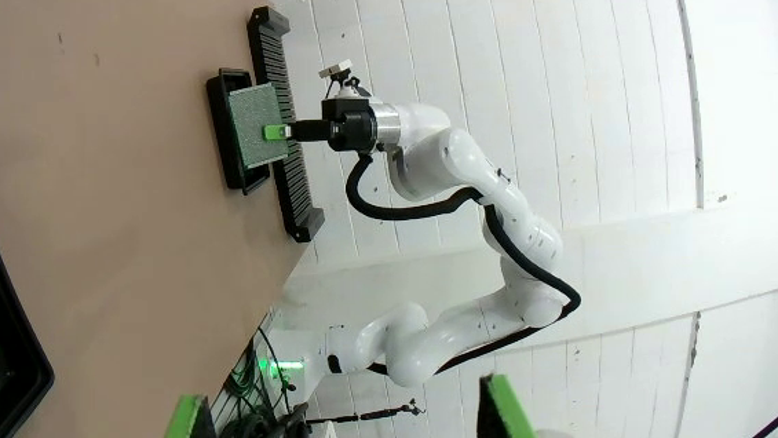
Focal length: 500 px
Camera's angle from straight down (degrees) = 86 deg
